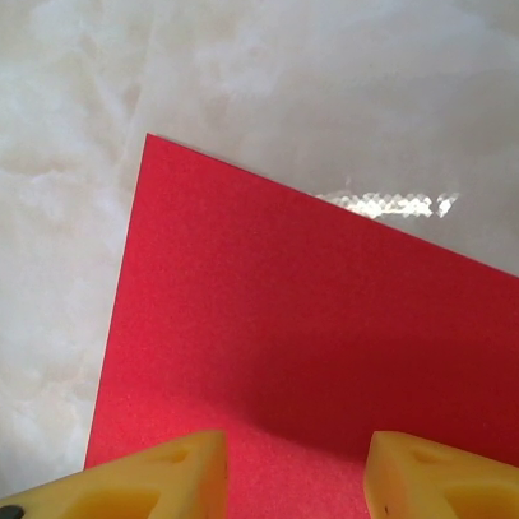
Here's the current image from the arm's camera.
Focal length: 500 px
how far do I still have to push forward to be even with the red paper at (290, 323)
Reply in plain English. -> 1.0 cm or so.
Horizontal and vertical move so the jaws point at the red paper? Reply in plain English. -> That's 0.2 cm left and 2.2 cm up.
